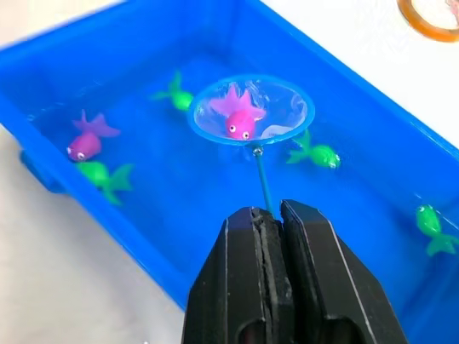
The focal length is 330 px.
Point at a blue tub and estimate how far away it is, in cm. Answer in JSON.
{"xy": [386, 182], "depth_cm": 25.2}
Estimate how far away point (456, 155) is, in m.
0.218
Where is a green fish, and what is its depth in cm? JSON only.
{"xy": [427, 219], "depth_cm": 24.2}
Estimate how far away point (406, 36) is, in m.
0.406
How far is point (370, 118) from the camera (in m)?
0.238
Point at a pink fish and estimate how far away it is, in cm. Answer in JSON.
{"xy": [85, 146], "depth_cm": 21.3}
